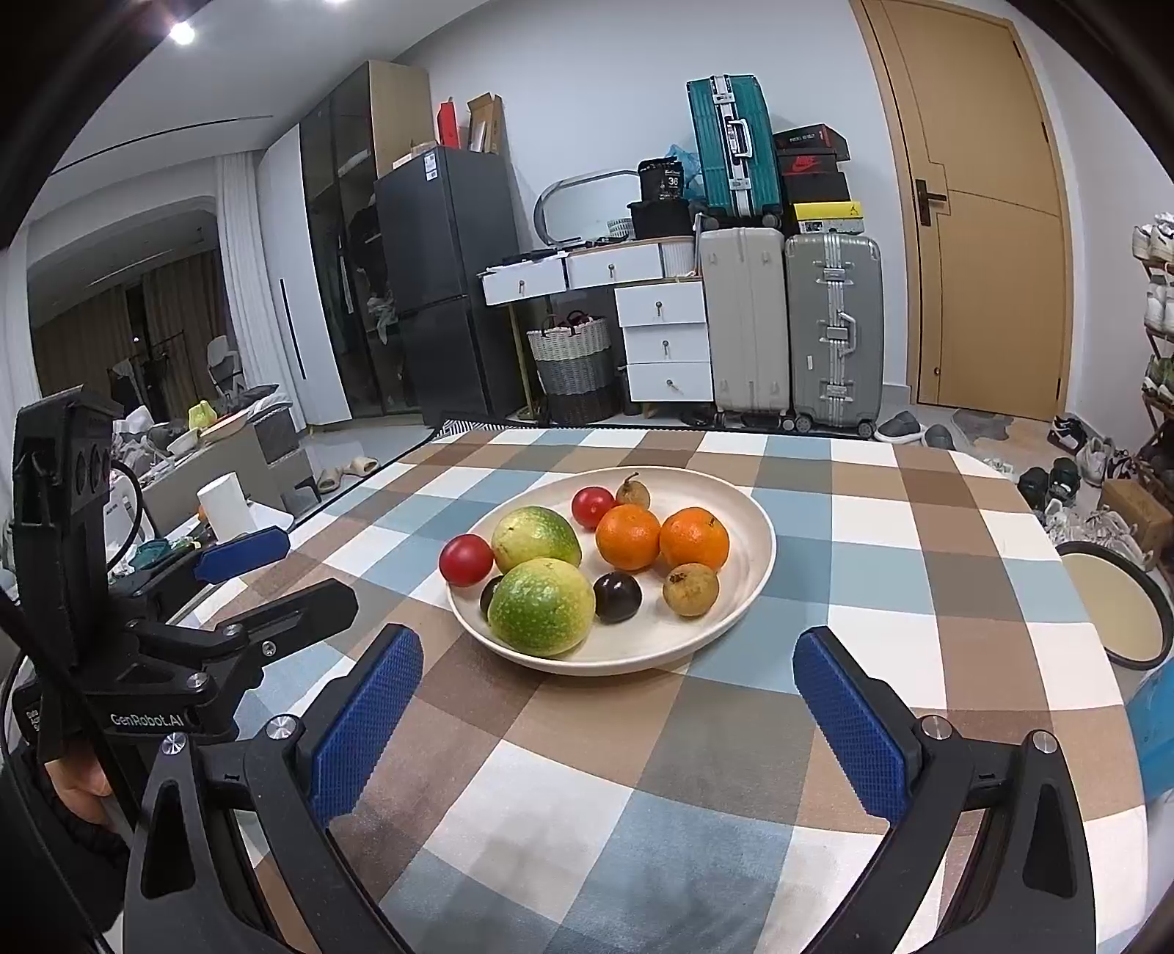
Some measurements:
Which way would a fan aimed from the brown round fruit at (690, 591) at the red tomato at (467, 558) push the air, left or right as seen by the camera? left
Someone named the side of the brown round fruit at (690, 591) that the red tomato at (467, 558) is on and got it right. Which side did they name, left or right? left
